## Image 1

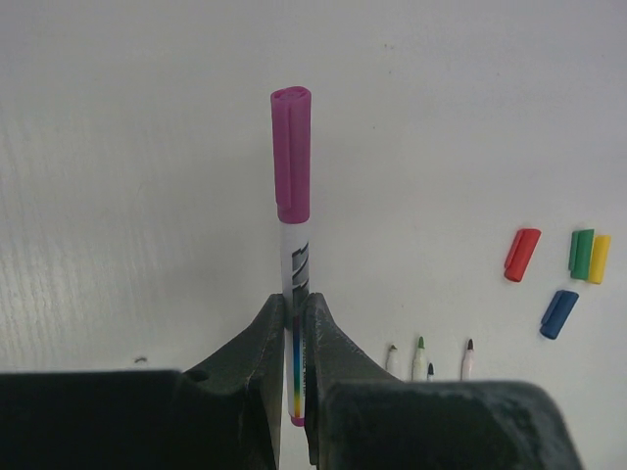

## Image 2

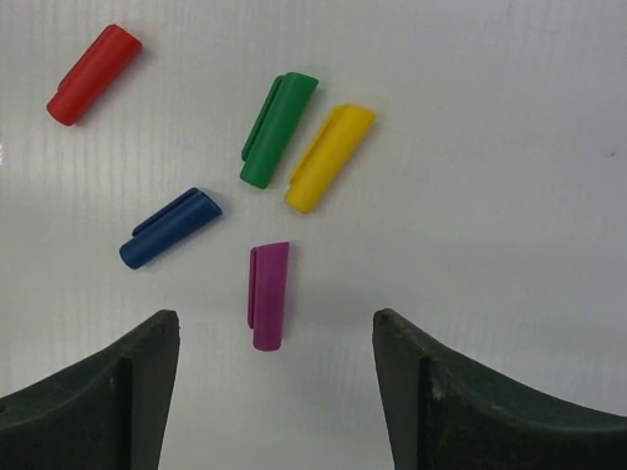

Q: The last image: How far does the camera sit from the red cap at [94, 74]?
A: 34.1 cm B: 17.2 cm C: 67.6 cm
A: B: 17.2 cm
